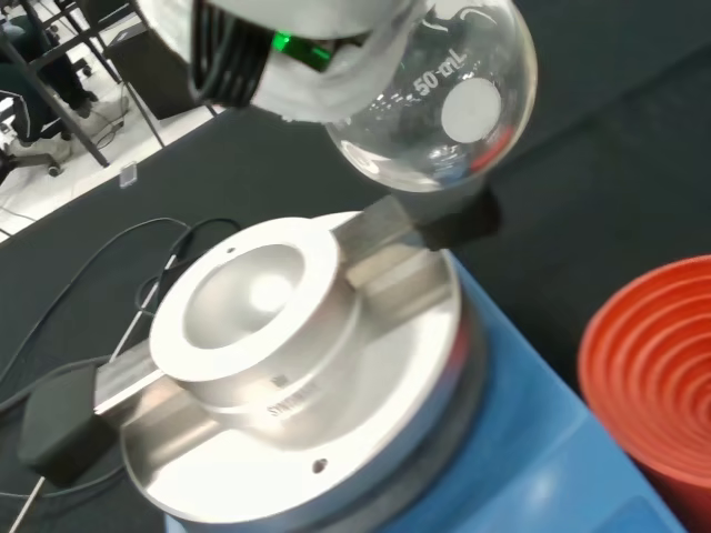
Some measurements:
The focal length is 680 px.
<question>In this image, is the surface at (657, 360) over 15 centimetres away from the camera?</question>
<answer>Yes</answer>
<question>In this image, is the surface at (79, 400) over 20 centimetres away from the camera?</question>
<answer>Yes</answer>
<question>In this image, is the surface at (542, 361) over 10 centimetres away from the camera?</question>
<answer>Yes</answer>
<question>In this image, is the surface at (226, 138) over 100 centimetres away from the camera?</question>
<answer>No</answer>
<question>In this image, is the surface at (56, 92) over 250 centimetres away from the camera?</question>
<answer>Yes</answer>
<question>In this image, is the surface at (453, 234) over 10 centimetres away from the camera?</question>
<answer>Yes</answer>
